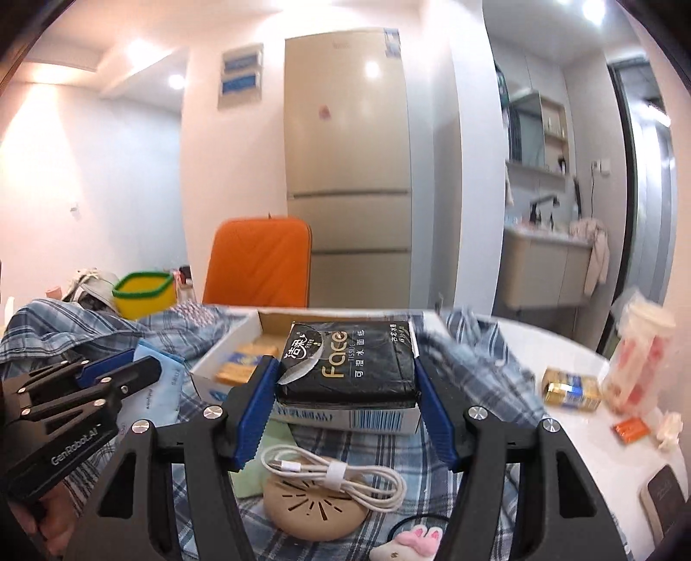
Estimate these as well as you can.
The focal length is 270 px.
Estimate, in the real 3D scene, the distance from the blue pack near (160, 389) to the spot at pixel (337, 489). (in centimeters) roughly 14.8 centimeters
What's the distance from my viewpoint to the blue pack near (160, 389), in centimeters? Close to 14.7 centimeters.
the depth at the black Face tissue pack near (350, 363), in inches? Approximately 4.6 inches.
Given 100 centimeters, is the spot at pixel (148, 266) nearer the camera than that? no
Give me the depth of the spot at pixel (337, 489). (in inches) Approximately 6.2 inches.
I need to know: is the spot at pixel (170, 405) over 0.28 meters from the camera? no
